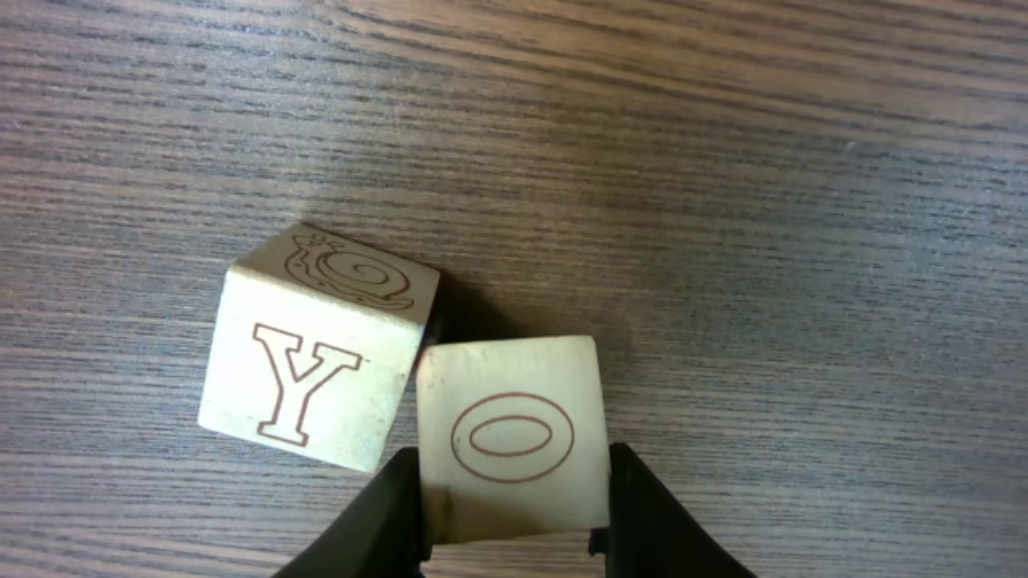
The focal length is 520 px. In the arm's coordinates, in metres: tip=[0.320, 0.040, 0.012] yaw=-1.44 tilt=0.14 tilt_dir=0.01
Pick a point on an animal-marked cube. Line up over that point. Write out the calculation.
Animal-marked cube: at (326, 299)
Spot straight below the gripper: (509, 474)
Gap right in the picture ≈ -0.029 m
Gap up in the picture ≈ 0.036 m
Picture right, in the arm's axes = (cos(yaw), sin(yaw)) = (cos(-1.44), sin(-1.44)) = (0.130, -0.991)
Picture up, in the arm's axes = (-sin(yaw), cos(yaw)) = (0.991, 0.130)
Move = gap right · picture right + gap up · picture up = -0.029 · (0.130, -0.991) + 0.036 · (0.991, 0.130) = (0.032, 0.033) m
New position = tip + move = (0.320, 0.040) + (0.032, 0.033) = (0.352, 0.073) m
Distance to move = √(0.032² + 0.033²) = 0.046 m
Lined up to begin with (within 0.02 m)? 0.046 ≥ 0.02, so no
